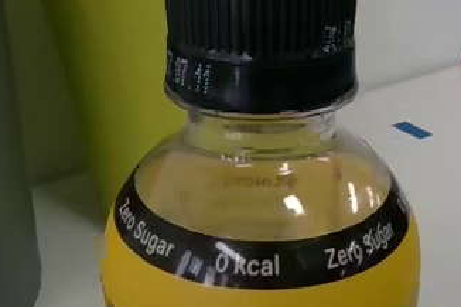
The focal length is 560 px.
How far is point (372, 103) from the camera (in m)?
0.599
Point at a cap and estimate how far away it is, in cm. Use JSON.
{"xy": [234, 26], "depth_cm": 8.0}
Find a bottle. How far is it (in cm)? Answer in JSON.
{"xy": [262, 296], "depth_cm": 8.5}
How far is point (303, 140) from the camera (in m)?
0.091
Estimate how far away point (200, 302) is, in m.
0.086
